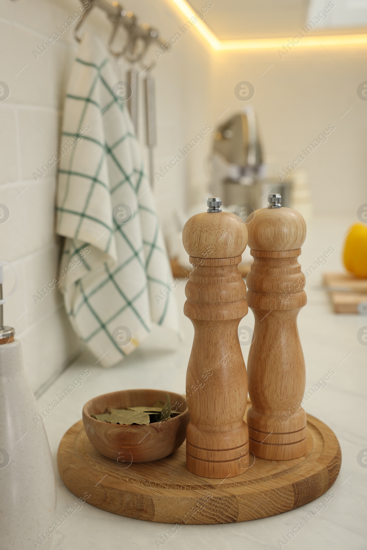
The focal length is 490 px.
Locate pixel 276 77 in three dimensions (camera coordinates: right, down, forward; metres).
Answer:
(0.48, -1.03, 2.54)

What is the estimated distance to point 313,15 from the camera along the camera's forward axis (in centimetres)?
207

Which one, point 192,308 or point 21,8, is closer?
point 192,308

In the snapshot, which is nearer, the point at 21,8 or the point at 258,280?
the point at 258,280

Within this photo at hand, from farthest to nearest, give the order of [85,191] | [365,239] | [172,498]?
[365,239] → [85,191] → [172,498]

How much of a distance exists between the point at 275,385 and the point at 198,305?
4.3 inches

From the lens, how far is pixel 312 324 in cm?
97

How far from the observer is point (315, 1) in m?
1.83

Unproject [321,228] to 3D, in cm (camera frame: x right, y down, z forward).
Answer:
(59, -20, 209)

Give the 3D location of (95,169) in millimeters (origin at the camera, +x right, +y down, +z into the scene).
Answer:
(-126, -150, 701)

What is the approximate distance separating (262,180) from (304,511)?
1754 mm

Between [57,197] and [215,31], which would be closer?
[57,197]

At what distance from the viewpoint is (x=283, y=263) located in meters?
0.44

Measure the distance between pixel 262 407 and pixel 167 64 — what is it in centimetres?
132

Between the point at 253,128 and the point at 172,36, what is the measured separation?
58 centimetres

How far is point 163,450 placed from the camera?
0.44 metres

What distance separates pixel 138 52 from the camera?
4.13 ft

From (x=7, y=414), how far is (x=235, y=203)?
173 centimetres

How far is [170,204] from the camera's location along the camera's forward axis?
160cm

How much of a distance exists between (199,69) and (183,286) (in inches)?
51.4

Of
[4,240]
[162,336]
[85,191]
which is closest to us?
[4,240]

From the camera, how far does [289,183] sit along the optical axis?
2.06 m

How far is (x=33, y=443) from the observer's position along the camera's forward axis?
1.08 ft
